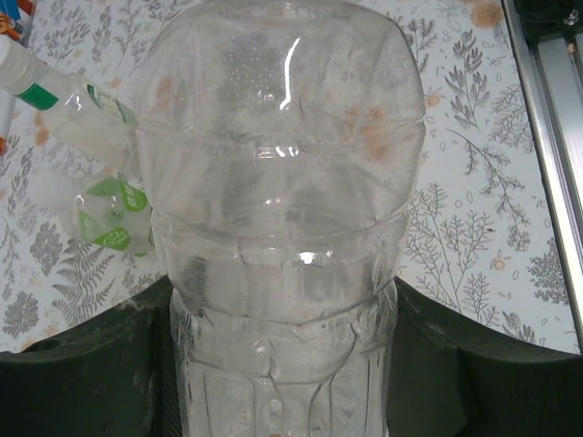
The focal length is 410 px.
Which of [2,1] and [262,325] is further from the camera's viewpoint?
[2,1]

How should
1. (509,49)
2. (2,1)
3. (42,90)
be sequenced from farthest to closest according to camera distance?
(2,1) → (509,49) → (42,90)

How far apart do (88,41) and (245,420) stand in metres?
0.690

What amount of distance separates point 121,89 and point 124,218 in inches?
10.80

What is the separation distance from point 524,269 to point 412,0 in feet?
1.008

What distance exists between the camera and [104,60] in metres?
0.598

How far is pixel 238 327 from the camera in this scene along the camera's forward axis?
0.100 meters

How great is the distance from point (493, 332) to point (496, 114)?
1.160 feet

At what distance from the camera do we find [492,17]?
0.409 meters

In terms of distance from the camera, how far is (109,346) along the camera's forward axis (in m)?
0.073

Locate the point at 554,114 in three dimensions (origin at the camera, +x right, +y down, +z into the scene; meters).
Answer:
(0.233, -0.092, 0.364)

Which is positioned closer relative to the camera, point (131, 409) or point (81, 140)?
point (131, 409)

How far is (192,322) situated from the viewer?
0.103 metres

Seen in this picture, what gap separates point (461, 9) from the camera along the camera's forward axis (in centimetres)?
42.2

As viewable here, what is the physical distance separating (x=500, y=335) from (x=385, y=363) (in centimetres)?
3.7

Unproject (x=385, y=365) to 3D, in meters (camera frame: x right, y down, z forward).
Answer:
(0.025, 0.040, 0.111)

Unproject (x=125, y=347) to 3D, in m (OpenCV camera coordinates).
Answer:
(-0.032, 0.025, 0.078)

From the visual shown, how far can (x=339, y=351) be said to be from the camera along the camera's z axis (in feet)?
0.335

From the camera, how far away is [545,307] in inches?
12.79

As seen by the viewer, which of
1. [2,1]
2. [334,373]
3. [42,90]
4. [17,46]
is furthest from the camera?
[2,1]

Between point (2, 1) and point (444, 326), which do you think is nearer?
point (444, 326)

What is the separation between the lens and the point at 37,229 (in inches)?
21.45

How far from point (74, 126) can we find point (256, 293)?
0.379 meters
